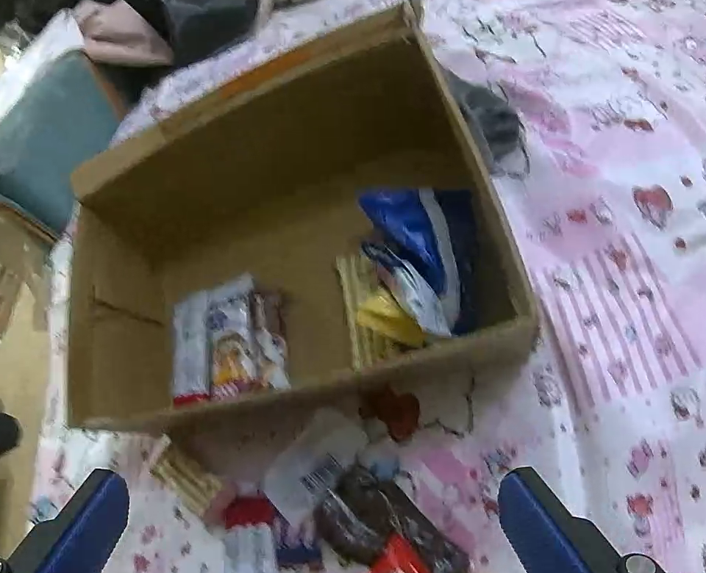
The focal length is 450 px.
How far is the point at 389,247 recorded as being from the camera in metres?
0.273

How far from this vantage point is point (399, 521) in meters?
0.213

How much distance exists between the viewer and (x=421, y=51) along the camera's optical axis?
0.240 meters

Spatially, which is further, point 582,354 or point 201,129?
point 201,129

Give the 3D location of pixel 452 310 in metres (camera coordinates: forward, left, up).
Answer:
(0.245, -0.055, -0.012)

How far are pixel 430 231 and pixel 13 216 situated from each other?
595 millimetres

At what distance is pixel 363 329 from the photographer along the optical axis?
28.5 centimetres

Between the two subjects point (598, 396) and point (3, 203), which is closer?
point (598, 396)

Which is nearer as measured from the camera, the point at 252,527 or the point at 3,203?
the point at 252,527

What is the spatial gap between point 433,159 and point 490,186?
0.446 ft

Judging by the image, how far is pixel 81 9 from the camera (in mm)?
781

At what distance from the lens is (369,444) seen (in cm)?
25.9

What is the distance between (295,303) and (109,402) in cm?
15.2

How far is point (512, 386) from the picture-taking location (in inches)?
9.69

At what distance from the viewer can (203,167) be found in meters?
0.311

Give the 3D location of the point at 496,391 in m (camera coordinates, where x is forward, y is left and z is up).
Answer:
(0.248, -0.083, -0.058)

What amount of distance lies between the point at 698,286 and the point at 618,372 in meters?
0.079
